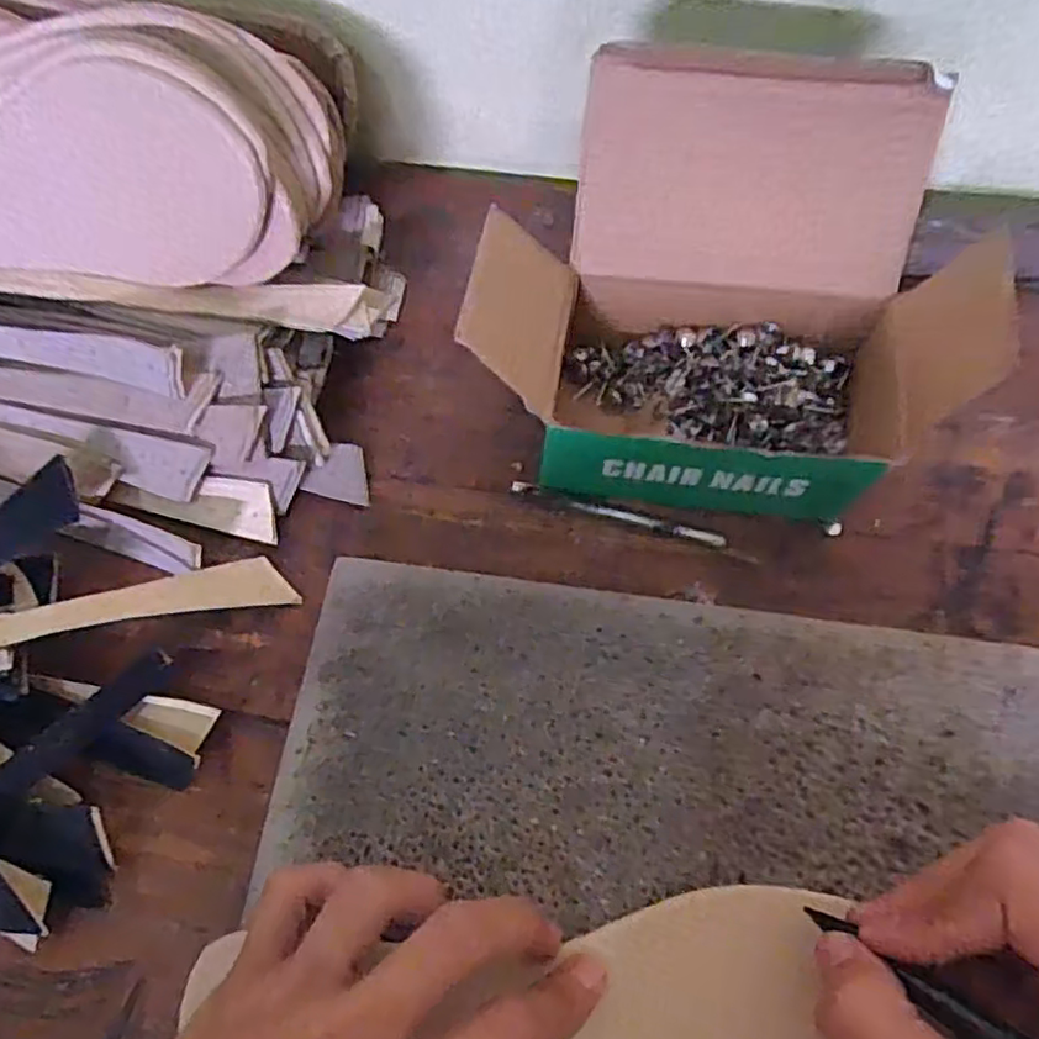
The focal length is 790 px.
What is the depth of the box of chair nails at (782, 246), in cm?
28.8
